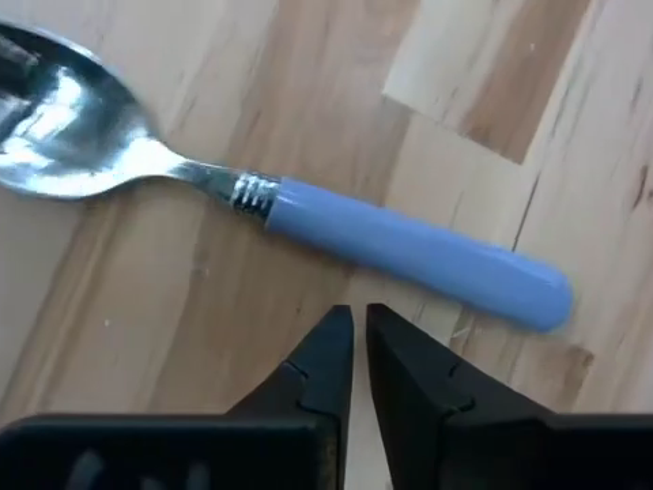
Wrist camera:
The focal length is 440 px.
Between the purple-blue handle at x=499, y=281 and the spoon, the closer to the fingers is the purple-blue handle.
